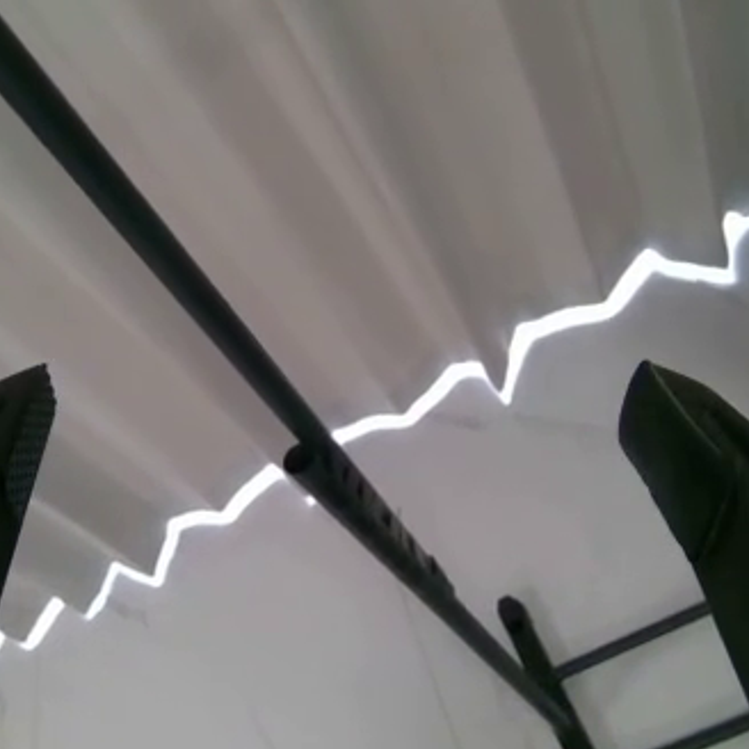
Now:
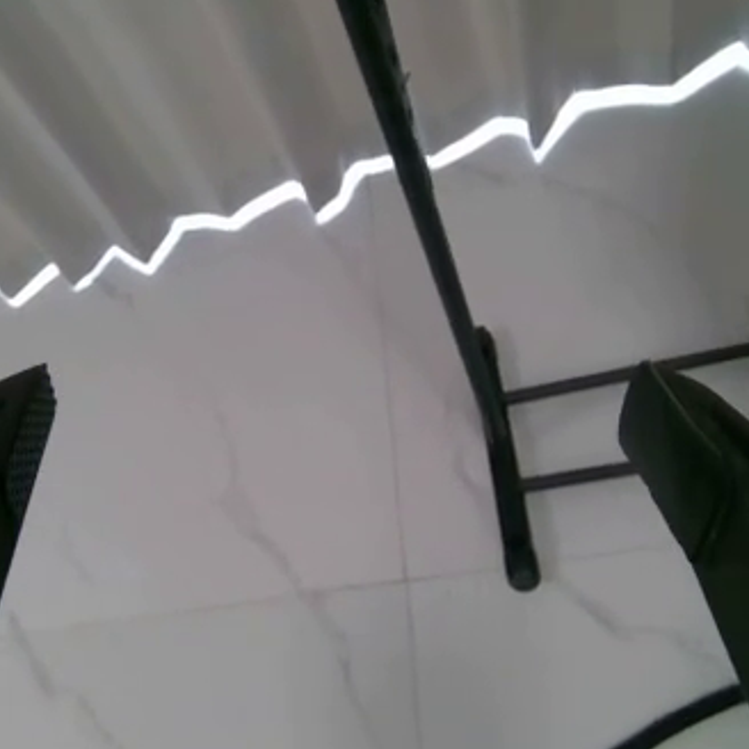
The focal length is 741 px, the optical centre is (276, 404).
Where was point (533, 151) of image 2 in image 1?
[496, 391]
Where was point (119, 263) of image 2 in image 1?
[125, 580]
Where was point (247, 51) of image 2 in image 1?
[204, 377]
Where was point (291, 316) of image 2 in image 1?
[310, 610]
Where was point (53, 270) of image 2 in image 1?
[58, 604]
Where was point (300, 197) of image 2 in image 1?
[283, 479]
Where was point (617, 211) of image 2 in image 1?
[597, 436]
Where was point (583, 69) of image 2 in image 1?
[517, 304]
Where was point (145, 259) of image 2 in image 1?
[148, 570]
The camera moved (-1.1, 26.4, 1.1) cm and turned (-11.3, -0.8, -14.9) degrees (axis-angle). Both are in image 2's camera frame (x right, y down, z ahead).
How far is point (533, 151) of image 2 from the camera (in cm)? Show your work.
Match in image 1: (496, 391)
Lens distortion: small
With the camera's turn undone = (496, 391) rotated by (11.3, 0.8, 14.9) degrees = (526, 304)
Disparity in y = 304 - 151 = 153 px
Pixels from centre = 304 - 404 = -100 px
Depth = (focal length * move down - pixels from centre * move ahead) / disparity = (741 * 26.4 - (-100) * 1.1) / 153 = (19562.4 - (-110)) / 153 = 19672.4 / 153 = 128.6 cm
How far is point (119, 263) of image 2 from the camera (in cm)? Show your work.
Match in image 1: (125, 580)
Lens distortion: small
With the camera's turn undone = (125, 580) rotated by (11.3, 0.8, 14.9) degrees = (118, 390)
Disparity in y = 390 - 263 = 127 px
Pixels from centre = 390 - 404 = -14 px
Depth = (focal length * move down - pixels from centre * move ahead) / disparity = (741 * 26.4 - (-14) * 1.1) / 127 = (19562.4 - (-15.4)) / 127 = 19577.8 / 127 = 154.2 cm
